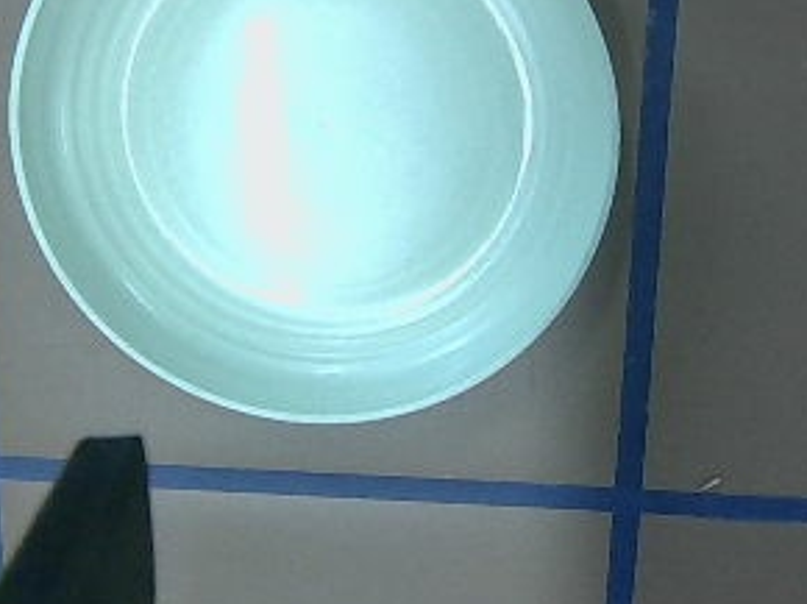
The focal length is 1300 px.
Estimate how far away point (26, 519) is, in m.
0.49
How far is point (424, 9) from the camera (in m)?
0.42
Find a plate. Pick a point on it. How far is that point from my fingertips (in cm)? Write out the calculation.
Where the fingertips would meet: at (538, 463), depth ≈ 15.9 cm
Plate: at (315, 123), depth ≈ 43.7 cm
Ahead = object depth − fingertip depth = 43.7 − 15.9 = 27.8 cm
Right of the fingertips ≈ -5.5 cm
Down from the fingertips ≈ -4.6 cm
Total distance = √(ahead² + right² + down²) = √(27.8² + (-5.5)² + (-4.6)²) = 28.7 cm
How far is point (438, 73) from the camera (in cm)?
43.0
